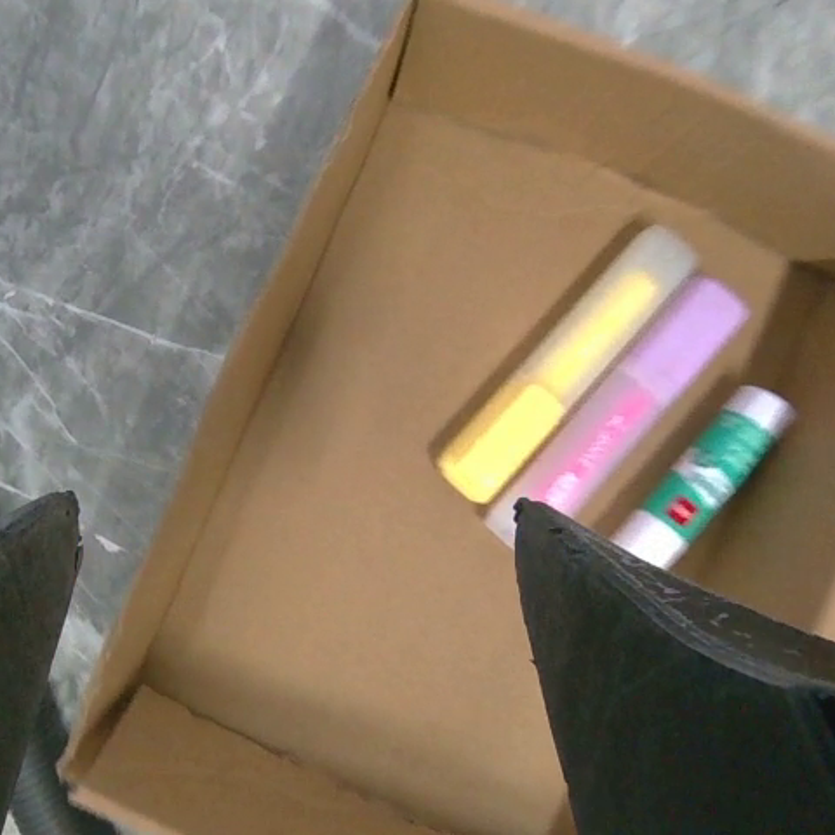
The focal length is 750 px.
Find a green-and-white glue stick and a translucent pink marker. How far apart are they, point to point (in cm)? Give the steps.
Green-and-white glue stick: at (714, 468), depth ≈ 25.8 cm
Translucent pink marker: at (703, 317), depth ≈ 25.9 cm
Difference across the image ≈ 5.2 cm
Depth difference = 25.9 - 25.8 = 0.1 cm
Total distance = √(difference across the image² + depth difference²) = √(5.2² + 0.1²) = 5.2 cm
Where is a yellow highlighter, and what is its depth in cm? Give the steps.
Position in the image: (487, 453)
Edge pixels: (457, 487), (676, 237)
Span in the image = √((676 - 457)² + (487 - 237)²) = 332 px
True span ≈ 11.8 cm
Distance = focal length × true span / span in the image = 750 × 11.8 / 332 = 26.7 cm
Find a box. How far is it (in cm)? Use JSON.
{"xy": [313, 703], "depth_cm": 27.9}
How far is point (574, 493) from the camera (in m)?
0.26
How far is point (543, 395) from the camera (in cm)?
25.9
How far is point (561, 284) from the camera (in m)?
0.28
